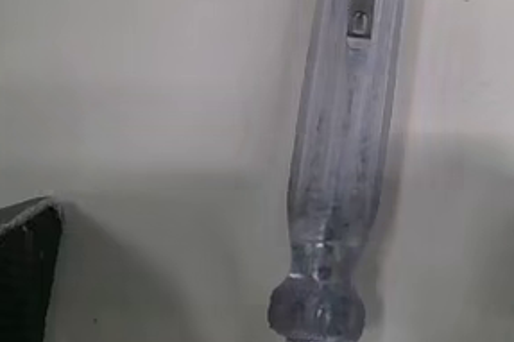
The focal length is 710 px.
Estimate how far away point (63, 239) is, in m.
0.103
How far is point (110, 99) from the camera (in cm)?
10.8
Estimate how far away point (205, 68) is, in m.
0.110
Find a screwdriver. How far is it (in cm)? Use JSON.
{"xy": [316, 312], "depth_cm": 9.0}
